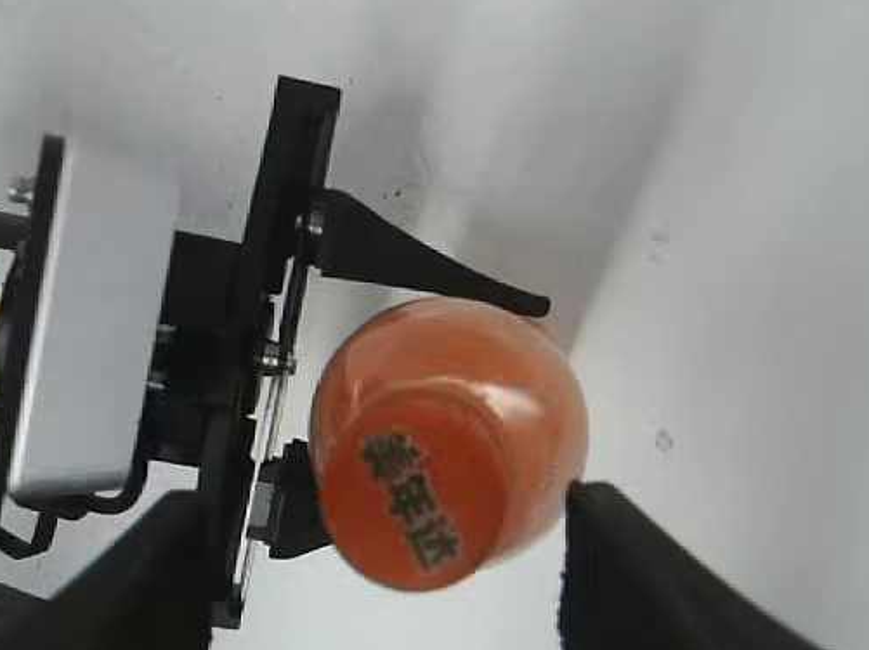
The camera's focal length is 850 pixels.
Measure the sideways offset of the cap seen at column 410, row 503 from the jaws. Use centimeters. -> 0.3cm to the right, more or less.
how much further does the gripper need to advance to be level with the cap seen at column 410, row 503
Use centimeters. -> 0.8cm.
